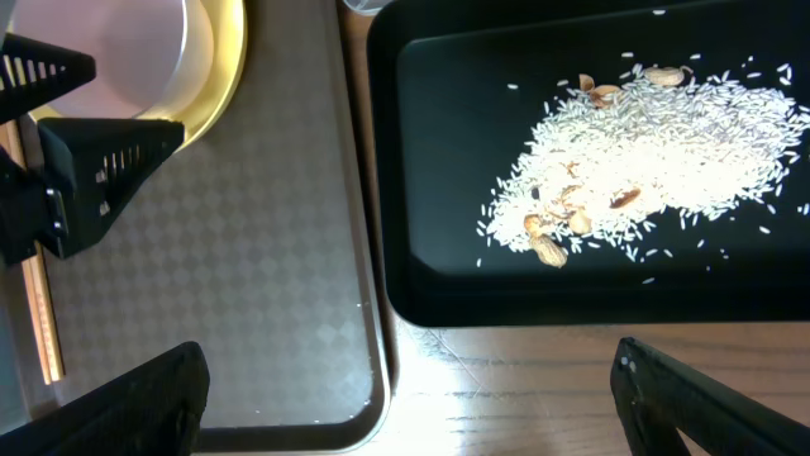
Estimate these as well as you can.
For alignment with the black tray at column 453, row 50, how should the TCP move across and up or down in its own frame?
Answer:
Shift 32 millimetres right and 65 millimetres up.
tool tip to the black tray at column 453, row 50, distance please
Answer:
Looks like 223 millimetres.
